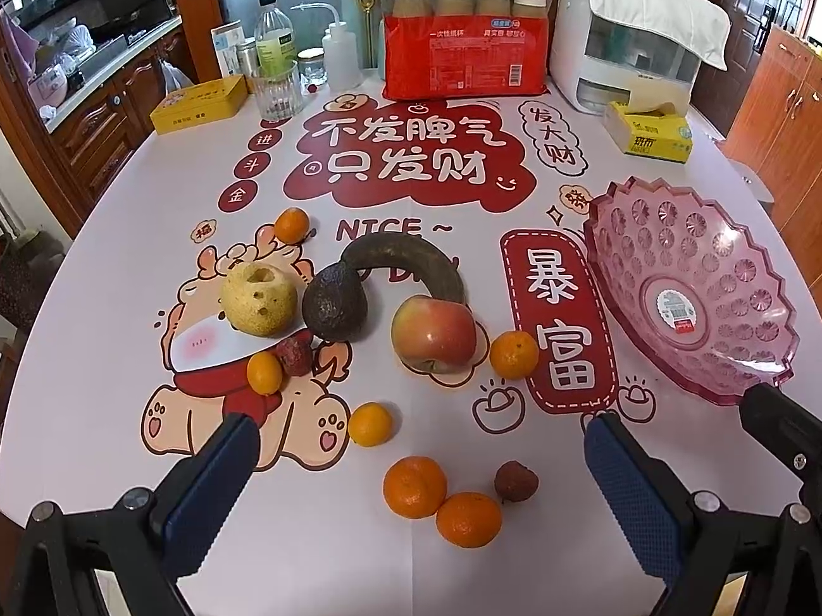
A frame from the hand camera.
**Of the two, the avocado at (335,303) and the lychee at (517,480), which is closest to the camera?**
The lychee sits closer.

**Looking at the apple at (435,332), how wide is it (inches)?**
About 2.7 in across.

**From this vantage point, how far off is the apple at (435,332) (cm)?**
Roughly 28.7 cm.

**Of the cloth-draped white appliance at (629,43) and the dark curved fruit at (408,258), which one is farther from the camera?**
The cloth-draped white appliance, it's more distant.

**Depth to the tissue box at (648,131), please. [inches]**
18.9 in or so.

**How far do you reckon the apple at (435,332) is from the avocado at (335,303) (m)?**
Estimated: 0.086 m.

